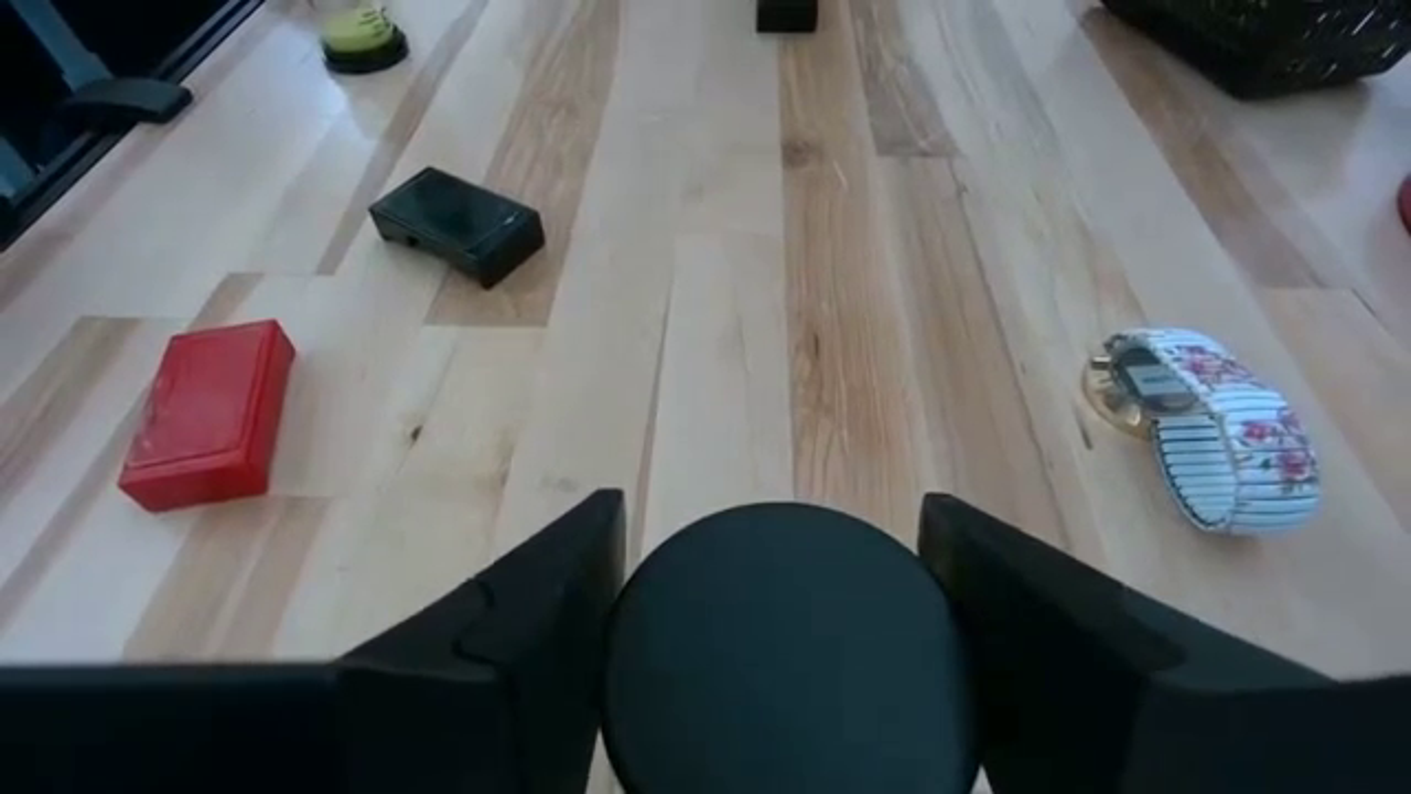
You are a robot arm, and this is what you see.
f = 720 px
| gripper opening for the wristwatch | 3.6 centimetres |
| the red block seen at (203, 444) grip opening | 3.8 centimetres |
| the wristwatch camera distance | 21.9 centimetres |
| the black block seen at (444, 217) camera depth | 27.7 centimetres |
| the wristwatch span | 7.1 centimetres |
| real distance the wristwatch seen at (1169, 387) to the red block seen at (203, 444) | 29.0 centimetres |
